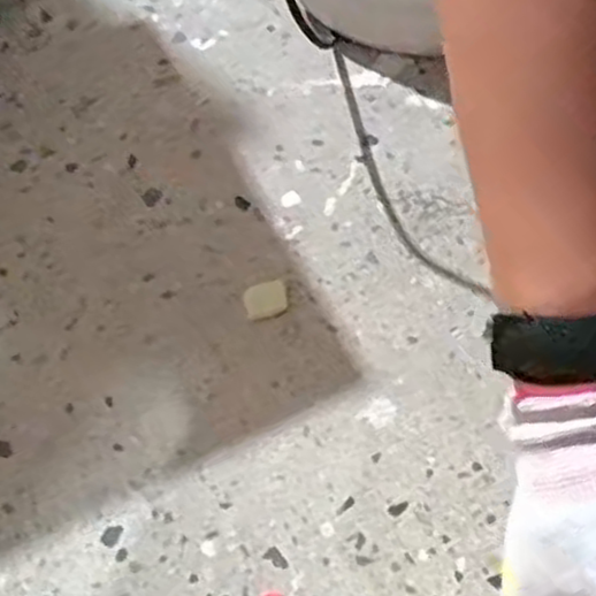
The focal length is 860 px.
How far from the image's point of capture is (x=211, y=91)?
53.1 centimetres

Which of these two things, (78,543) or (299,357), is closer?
(78,543)

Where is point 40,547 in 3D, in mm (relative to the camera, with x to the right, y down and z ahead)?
(-118, 115, 402)

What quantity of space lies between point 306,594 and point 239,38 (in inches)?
13.49

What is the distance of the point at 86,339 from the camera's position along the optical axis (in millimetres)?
450

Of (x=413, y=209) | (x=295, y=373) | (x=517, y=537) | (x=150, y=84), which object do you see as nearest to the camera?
(x=517, y=537)

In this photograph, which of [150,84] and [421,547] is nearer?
[421,547]

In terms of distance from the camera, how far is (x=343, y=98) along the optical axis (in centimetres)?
52.6

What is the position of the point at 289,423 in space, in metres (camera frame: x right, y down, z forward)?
(-0.004, 0.062, 0.427)

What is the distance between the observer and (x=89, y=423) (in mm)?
431

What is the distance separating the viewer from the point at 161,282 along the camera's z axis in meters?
0.47

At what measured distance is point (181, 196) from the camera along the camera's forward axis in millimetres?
494

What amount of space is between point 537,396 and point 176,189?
263 millimetres

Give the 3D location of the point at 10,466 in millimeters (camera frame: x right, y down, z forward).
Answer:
(-139, 81, 423)

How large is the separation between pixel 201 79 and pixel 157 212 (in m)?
0.10

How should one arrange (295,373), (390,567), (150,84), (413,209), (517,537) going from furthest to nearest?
(150,84) → (413,209) → (295,373) → (390,567) → (517,537)

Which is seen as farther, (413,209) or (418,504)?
(413,209)

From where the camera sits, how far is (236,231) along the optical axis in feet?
1.58

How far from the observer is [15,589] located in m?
0.39

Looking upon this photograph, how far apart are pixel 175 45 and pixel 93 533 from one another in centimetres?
30.6

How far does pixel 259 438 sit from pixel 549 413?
164 millimetres

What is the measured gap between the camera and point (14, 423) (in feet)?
1.42

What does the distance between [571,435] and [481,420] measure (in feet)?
0.41
